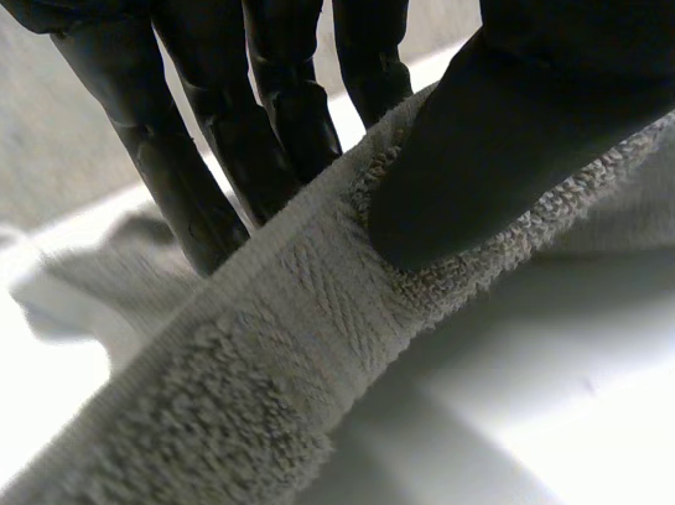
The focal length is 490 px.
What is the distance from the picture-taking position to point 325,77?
0.72 meters

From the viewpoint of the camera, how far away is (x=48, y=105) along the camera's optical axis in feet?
1.85

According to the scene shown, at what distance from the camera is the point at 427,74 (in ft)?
2.31

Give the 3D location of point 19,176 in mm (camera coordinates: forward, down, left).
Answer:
(566, -86, 363)

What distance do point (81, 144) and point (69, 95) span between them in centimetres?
5.4

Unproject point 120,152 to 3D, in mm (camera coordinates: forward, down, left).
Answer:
(612, -123, 267)

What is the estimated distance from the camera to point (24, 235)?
57.8cm

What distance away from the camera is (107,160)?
1.989 feet

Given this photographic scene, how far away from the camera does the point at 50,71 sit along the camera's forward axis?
556 mm

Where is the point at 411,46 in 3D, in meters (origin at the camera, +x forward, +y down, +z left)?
(0.777, -0.325, -0.118)

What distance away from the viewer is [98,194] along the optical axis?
610 mm

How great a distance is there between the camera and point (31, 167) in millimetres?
570

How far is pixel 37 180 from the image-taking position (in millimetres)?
575
